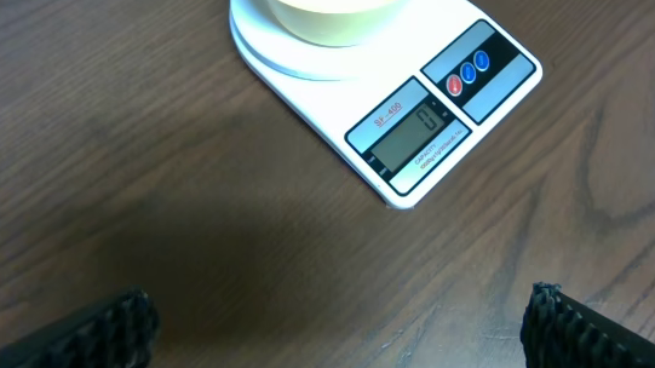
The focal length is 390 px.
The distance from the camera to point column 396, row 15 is 0.23 m.
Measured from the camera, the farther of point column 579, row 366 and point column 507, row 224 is point column 507, row 224.
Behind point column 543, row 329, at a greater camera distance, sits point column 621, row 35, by 0.21 m.
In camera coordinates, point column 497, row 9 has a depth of 0.31 m.
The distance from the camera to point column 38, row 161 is 0.28 m.
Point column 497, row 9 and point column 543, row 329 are 0.29 m apart.
